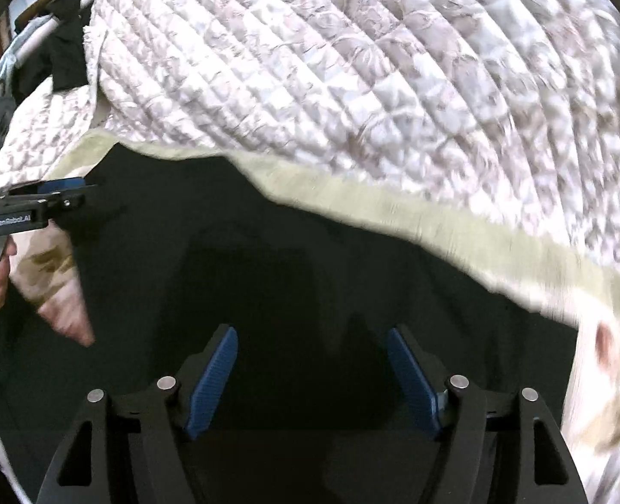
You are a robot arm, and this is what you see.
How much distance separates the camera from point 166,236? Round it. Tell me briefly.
Point 166,236 sits 18 centimeters from the camera.
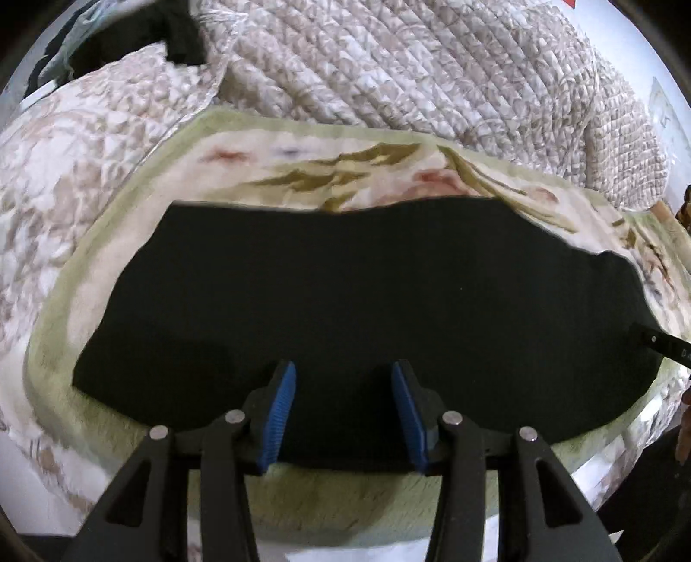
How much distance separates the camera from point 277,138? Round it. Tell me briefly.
Point 277,138 sits 31 centimeters from the camera.
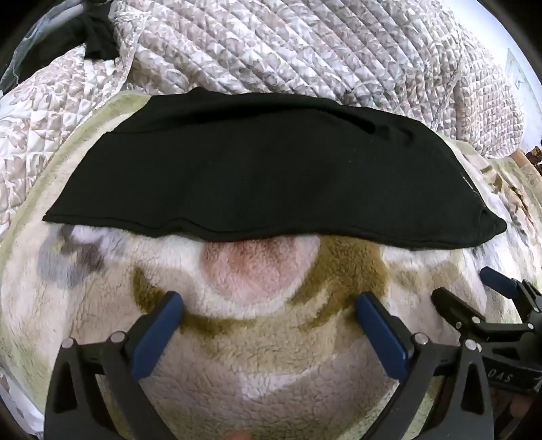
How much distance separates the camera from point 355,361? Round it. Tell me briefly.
Point 355,361 sits 9 centimeters from the camera.
